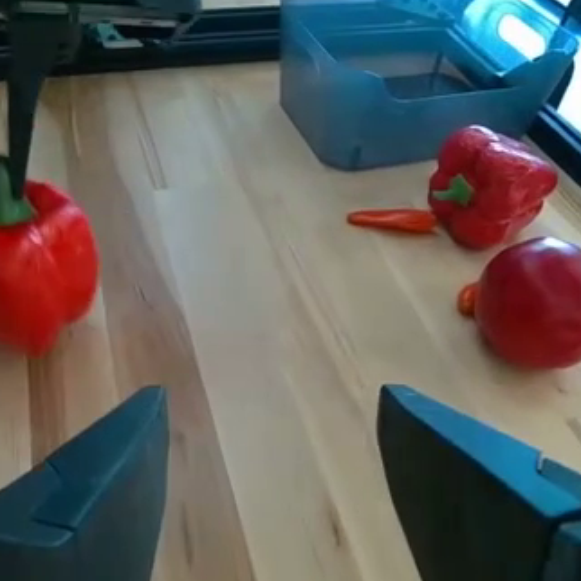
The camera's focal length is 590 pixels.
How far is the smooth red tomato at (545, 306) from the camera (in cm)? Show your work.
Real size ≈ 6.7 cm
Endpoints: (545, 239), (545, 367)
Apparent size = 367 − 239 = 128 px
Depth = focal length × real size ÷ apparent size = 590 × 6.7 ÷ 128 = 30.9 cm
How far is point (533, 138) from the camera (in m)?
0.48
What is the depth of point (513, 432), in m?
0.30
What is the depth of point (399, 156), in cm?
43.9
